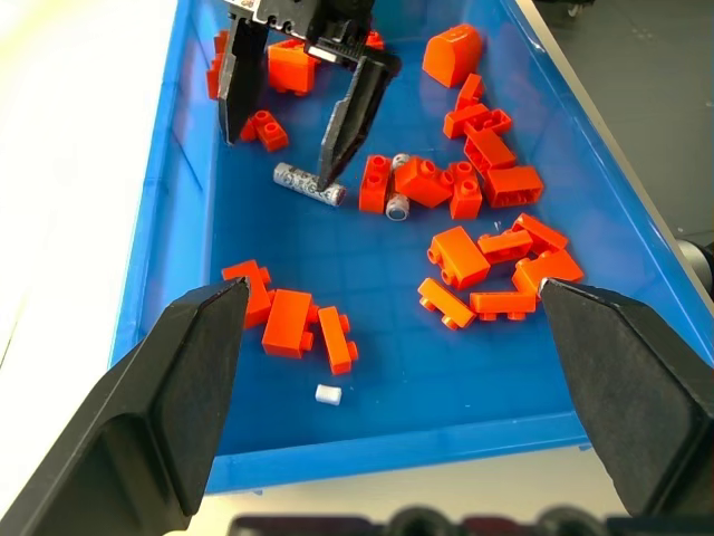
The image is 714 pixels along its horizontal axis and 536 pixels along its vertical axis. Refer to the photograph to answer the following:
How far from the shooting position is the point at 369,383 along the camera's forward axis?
20.8 cm

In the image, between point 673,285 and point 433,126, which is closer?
point 673,285

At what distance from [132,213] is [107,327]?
0.255 feet

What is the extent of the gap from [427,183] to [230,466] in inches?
6.88

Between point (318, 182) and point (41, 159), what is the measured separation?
0.683 feet

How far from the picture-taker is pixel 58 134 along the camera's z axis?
31.5cm

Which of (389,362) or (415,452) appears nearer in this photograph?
(415,452)

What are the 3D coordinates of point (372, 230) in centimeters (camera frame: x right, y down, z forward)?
(0.8, -2.4, 25.7)

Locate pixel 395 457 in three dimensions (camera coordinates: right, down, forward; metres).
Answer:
(0.012, 0.060, 0.141)

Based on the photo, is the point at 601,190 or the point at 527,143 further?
the point at 527,143

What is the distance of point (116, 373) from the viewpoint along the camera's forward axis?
6.3 cm

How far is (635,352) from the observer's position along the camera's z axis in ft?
0.222

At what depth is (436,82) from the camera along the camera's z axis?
0.335 meters

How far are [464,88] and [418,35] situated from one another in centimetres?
9.2

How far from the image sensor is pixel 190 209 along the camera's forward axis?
0.232 metres

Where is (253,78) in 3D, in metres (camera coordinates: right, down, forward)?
(-0.064, -0.117, 0.265)

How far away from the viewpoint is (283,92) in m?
0.317

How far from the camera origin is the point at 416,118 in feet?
1.018

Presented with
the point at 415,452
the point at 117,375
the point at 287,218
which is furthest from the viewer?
the point at 287,218

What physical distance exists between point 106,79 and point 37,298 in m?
0.200

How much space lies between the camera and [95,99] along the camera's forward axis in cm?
33.4

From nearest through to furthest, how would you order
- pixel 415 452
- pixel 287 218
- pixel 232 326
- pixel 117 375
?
1. pixel 117 375
2. pixel 232 326
3. pixel 415 452
4. pixel 287 218
